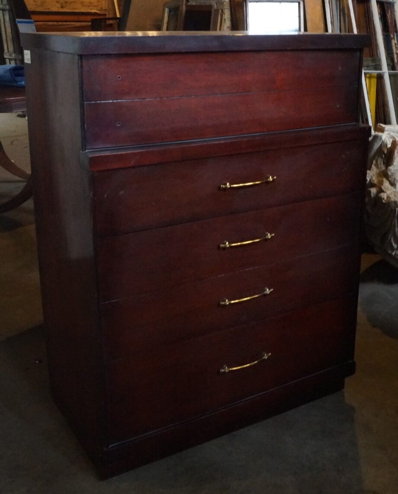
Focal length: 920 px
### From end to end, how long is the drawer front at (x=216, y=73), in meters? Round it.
0.7 m

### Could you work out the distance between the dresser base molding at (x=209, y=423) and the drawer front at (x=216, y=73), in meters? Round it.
1.1 m

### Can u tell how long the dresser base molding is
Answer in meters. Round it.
0.9 m

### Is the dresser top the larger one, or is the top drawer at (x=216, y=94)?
The dresser top

